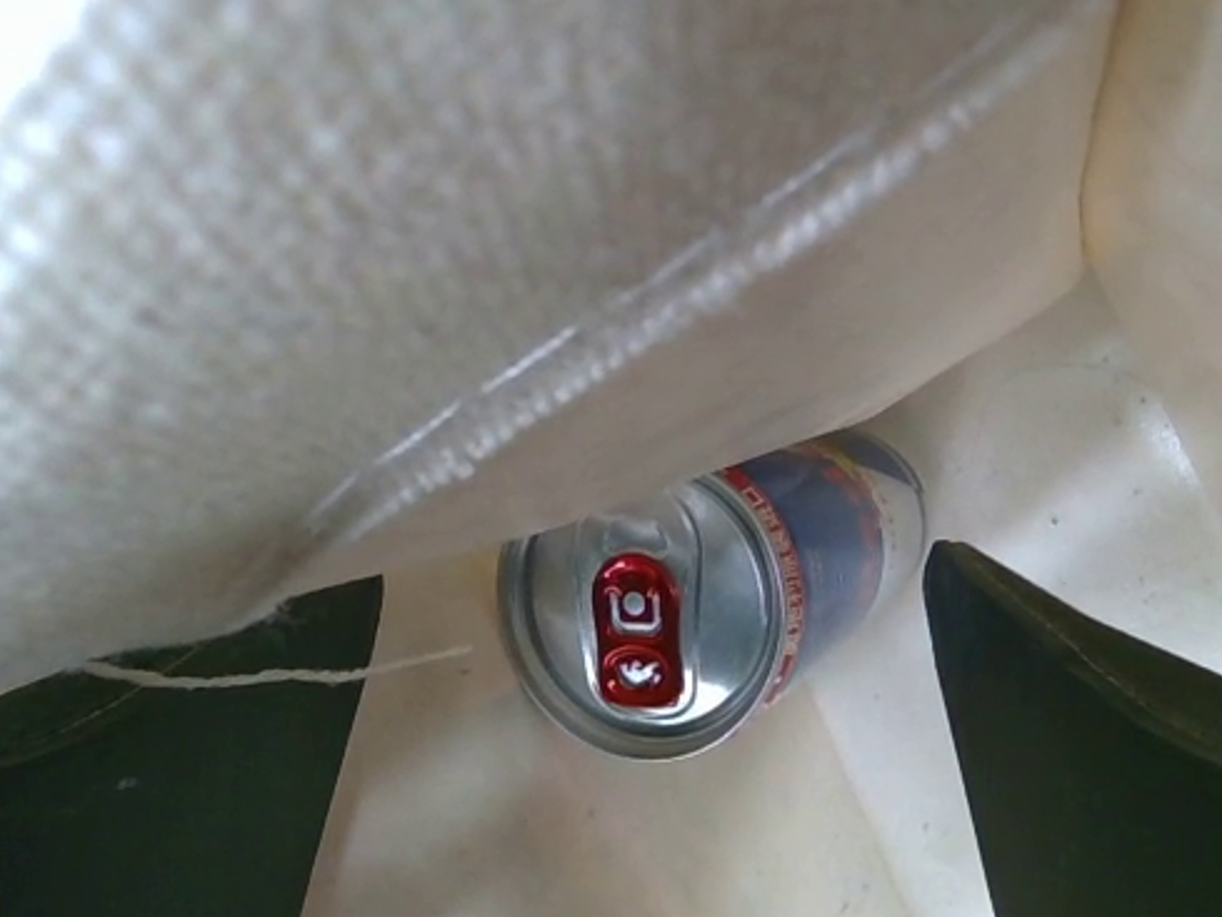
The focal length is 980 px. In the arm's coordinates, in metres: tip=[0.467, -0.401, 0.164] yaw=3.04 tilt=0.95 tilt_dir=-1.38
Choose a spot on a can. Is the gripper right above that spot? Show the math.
Can: pixel (660, 615)
Where the gripper would land: (663, 559)
Offset right in the picture ≈ -0.001 m
Offset up in the picture ≈ -0.009 m
Picture right, in the arm's axes = (cos(yaw), sin(yaw)) = (cos(3.04), sin(3.04)) = (-0.995, 0.101)
Picture up, in the arm's axes = (-sin(yaw), cos(yaw)) = (-0.101, -0.995)
Move = offset right * picture right + offset up * picture up = -0.001 * (-0.995, 0.101) + (-0.009) * (-0.101, -0.995) = (0.002, 0.009) m
New position = tip + move = (0.467, -0.401) + (0.002, 0.009) = (0.469, -0.392) m
Distance to move = sqrt(0.002^2 + 0.009^2) = 0.009 m
Lined up (within 0.02 m)? 0.009 < 0.02, so yes
